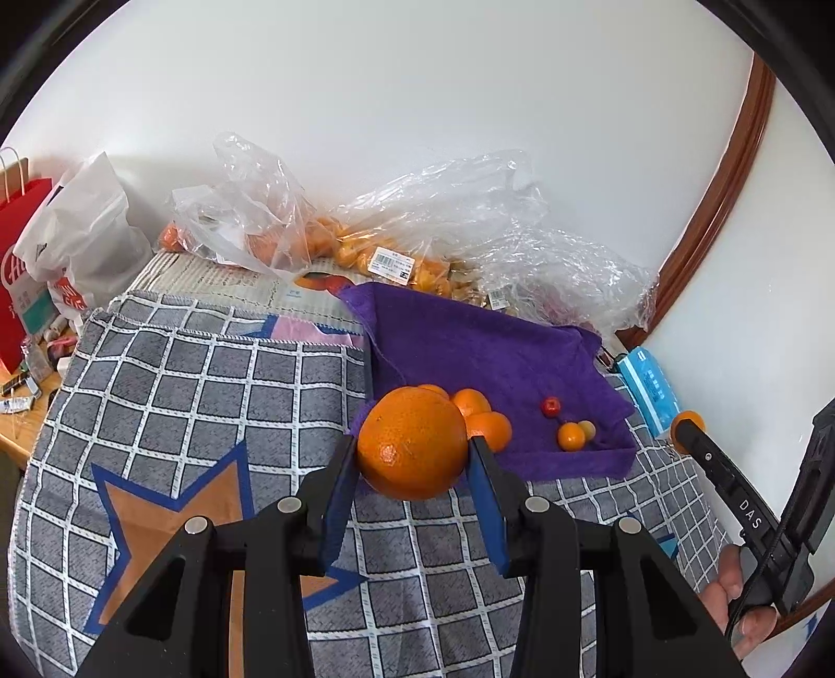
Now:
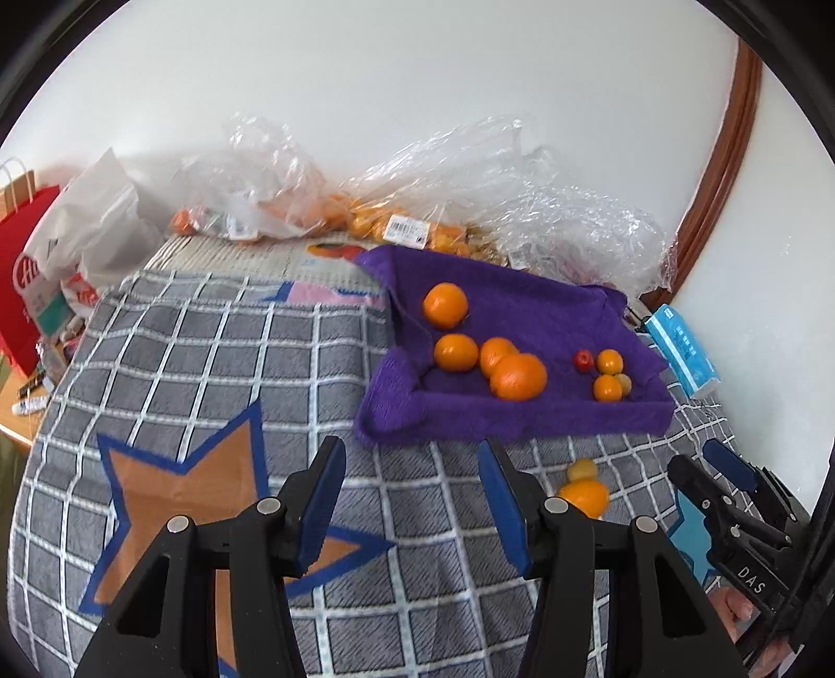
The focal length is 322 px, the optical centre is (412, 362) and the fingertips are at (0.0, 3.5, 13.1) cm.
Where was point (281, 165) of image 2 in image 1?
[272, 199]
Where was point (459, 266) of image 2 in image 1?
[439, 306]
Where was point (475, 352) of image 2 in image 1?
[447, 403]
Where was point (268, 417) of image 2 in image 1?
[254, 458]
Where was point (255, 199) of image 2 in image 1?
[245, 231]
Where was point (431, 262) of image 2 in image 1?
[412, 302]
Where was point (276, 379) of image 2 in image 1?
[260, 420]
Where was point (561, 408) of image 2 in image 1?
[525, 457]
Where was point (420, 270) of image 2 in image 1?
[400, 310]
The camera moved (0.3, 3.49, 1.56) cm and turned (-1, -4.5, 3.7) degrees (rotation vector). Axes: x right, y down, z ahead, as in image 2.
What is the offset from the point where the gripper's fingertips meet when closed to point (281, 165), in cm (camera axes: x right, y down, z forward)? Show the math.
In image 1: (272, 199)
Lens distortion: too large to triangulate
Depth ≈ 22.8 cm
Right of the camera ≈ -11.6 cm
Down from the camera ≈ -17.5 cm
From the fingertips = (right, down, depth) - fingertips = (-11.6, -17.5, 22.8) - (0.0, 3.5, 13.1) = (-11.6, -21.0, 9.7) cm
Would closing now pinch that exact spot? no
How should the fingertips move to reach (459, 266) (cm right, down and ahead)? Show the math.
In image 1: (439, 306)
Lens distortion: too large to triangulate
Depth ≈ 35.0 cm
Right of the camera ≈ 5.4 cm
Down from the camera ≈ -10.9 cm
From the fingertips = (right, down, depth) - fingertips = (5.4, -10.9, 35.0) - (0.0, 3.5, 13.1) = (5.4, -14.4, 21.9) cm
Would closing now pinch that exact spot? no
